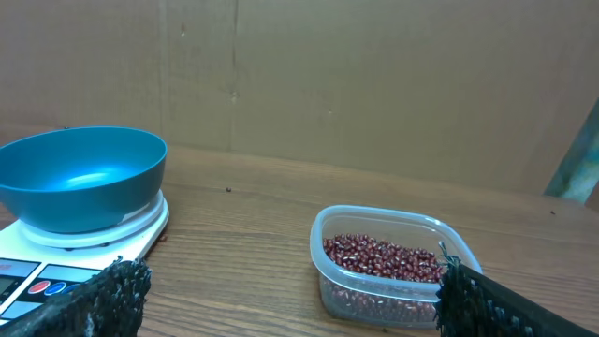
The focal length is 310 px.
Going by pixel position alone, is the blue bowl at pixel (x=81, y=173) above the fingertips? yes
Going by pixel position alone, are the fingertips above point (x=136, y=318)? yes
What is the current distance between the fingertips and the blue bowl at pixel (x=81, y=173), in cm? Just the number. 40.9
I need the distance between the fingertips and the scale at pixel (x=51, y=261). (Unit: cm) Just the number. 31.7
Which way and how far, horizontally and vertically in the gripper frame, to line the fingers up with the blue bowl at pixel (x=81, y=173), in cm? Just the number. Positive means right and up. (-28.2, -9.9)
